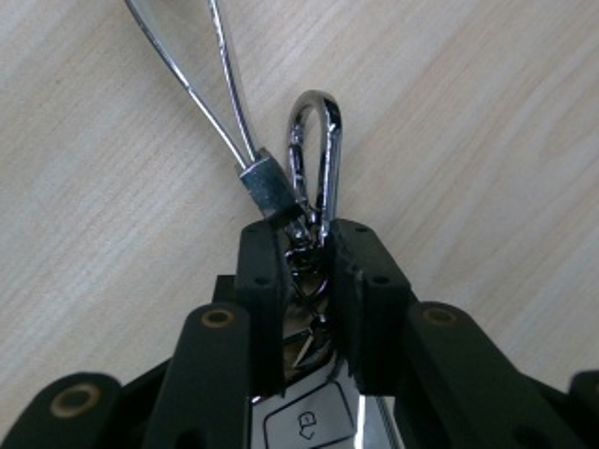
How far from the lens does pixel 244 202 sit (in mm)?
108

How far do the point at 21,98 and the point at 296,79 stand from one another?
77 mm

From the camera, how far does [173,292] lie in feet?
0.352

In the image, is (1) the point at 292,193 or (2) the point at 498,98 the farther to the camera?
(2) the point at 498,98

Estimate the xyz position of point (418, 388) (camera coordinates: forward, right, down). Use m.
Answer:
(0.069, 0.020, 0.027)

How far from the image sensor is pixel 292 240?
0.303ft

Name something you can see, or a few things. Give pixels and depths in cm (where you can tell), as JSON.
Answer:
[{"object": "key fob", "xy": [315, 421]}, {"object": "silver carabiner", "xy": [315, 148], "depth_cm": 10.0}]

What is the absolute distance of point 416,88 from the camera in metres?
0.118

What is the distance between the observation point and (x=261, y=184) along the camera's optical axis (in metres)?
0.090

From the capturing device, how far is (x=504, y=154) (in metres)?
0.119

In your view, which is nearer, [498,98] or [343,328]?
[343,328]

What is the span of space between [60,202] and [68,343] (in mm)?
38

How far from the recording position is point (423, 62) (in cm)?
11.8

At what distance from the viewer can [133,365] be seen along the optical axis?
10.5 cm

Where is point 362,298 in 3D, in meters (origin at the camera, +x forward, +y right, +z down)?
(0.074, 0.011, 0.013)

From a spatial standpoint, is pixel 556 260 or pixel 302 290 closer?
pixel 302 290

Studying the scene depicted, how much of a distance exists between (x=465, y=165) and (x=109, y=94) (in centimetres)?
10.2

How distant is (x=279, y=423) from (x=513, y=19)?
0.128m
